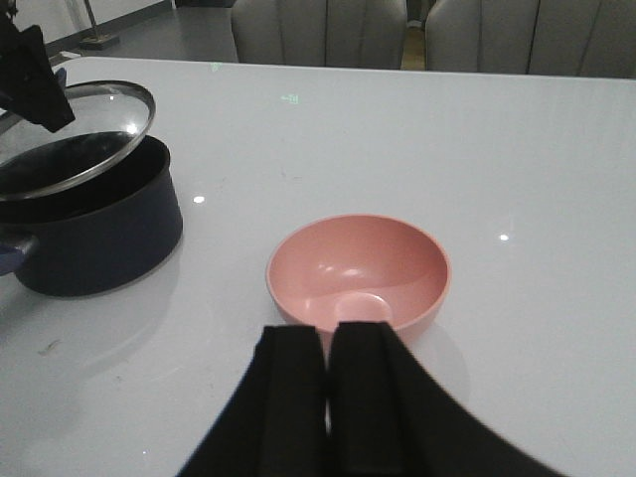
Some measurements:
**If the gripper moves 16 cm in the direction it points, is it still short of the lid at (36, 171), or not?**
yes

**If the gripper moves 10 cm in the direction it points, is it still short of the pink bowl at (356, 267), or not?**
yes

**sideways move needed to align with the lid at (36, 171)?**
About 254 mm left.

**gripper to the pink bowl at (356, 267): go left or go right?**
Looks like right.

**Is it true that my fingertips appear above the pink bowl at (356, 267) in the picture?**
No.

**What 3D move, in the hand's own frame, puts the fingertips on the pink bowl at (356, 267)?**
Move the gripper 29 mm right, 106 mm down and 277 mm forward.

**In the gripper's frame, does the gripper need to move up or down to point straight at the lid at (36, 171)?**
In the gripper's frame, the vertical direction toward the lid at (36, 171) is down.

